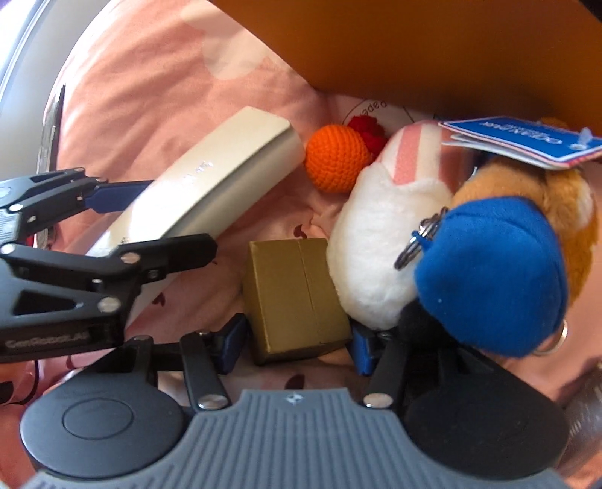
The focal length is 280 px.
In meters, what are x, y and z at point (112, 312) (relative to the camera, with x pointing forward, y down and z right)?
(0.076, 0.019, -0.060)

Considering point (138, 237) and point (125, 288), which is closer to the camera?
point (125, 288)

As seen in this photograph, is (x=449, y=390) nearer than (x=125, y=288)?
Yes

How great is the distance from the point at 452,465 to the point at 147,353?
8.6cm

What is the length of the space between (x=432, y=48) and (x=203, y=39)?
0.176 meters

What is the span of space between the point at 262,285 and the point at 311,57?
0.127m

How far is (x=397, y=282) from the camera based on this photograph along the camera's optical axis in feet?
0.338

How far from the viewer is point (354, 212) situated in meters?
0.125

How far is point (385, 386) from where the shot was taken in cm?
6.2

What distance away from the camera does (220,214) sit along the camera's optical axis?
137mm

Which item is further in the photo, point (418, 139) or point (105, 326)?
point (418, 139)

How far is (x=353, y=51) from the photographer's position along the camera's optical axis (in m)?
0.109

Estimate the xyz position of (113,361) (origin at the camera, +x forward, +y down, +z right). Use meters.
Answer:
(0.072, 0.035, -0.059)

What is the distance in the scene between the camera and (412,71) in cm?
10.5

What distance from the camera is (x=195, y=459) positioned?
3.7 centimetres

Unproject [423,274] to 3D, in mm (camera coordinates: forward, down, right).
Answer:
(74, 6, 36)

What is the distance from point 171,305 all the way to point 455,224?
15.0 cm

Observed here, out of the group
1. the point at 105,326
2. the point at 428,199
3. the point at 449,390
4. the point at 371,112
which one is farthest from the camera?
the point at 371,112

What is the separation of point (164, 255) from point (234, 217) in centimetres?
4.3

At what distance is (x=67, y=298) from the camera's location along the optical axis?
69 millimetres

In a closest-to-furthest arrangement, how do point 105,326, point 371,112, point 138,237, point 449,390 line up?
point 449,390 < point 105,326 < point 138,237 < point 371,112

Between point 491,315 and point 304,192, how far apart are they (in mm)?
143

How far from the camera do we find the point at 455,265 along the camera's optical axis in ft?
0.209
